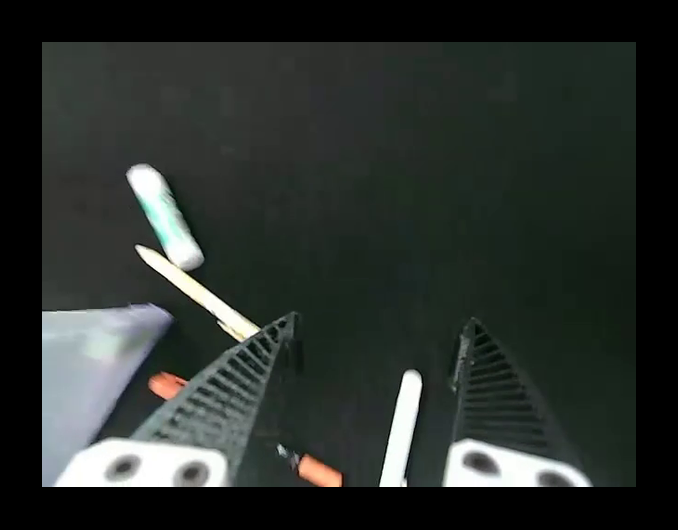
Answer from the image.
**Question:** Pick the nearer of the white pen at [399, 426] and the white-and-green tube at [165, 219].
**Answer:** The closer one is the white pen.

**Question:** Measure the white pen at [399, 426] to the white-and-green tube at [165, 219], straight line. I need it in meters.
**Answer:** About 0.220 m, straight-line.

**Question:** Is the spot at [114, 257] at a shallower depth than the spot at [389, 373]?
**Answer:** No.

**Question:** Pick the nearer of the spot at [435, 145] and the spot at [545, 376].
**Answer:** the spot at [545, 376]

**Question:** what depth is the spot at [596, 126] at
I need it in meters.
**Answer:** Maybe 0.270 m.

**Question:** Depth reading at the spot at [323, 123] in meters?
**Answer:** Roughly 0.321 m from the viewpoint.

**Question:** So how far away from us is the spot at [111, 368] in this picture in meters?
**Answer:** It's 0.314 m away.

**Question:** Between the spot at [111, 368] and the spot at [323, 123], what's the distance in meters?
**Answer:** They're about 0.243 m apart.

